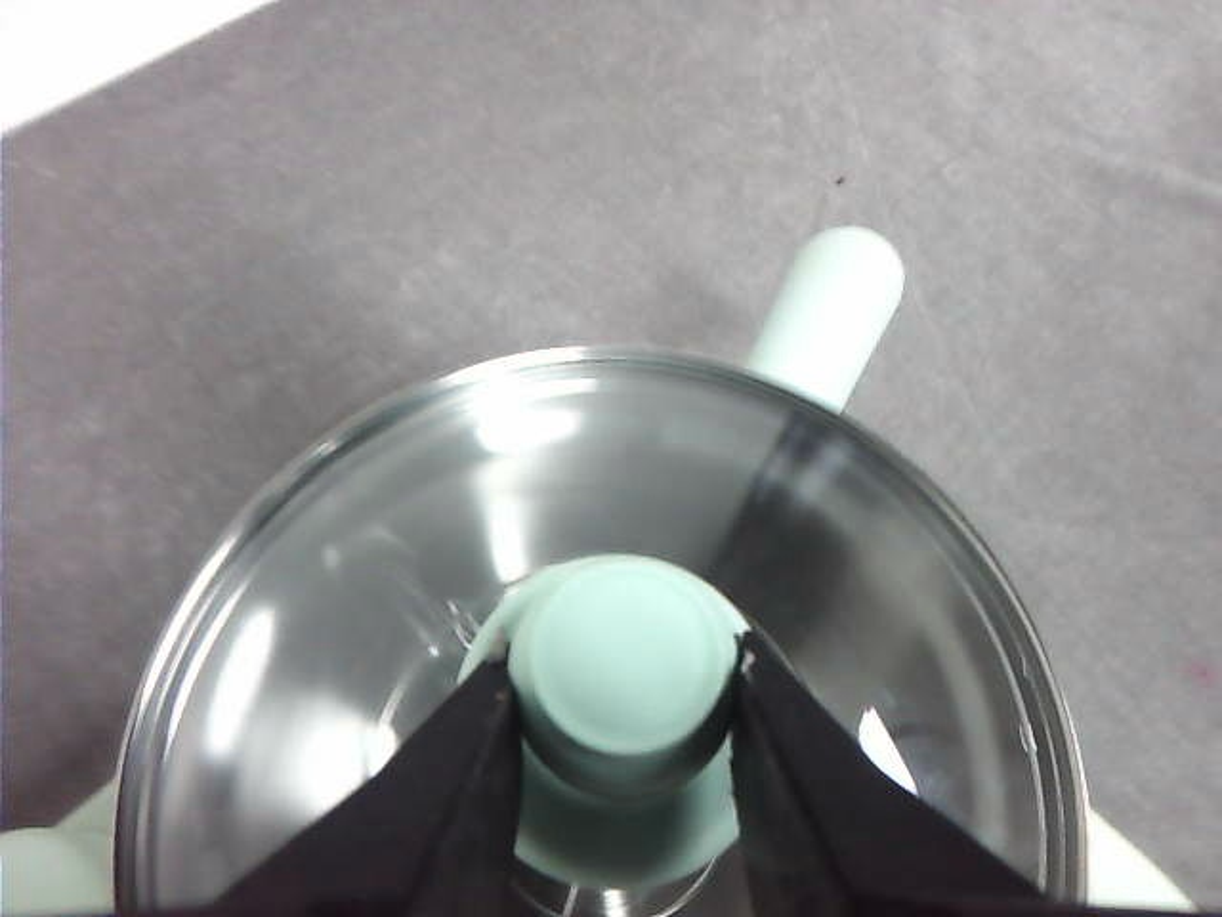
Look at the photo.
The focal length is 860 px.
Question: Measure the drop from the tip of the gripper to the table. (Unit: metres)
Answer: approx. 0.180 m

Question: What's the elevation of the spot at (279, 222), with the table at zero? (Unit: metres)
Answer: approx. 0.000 m

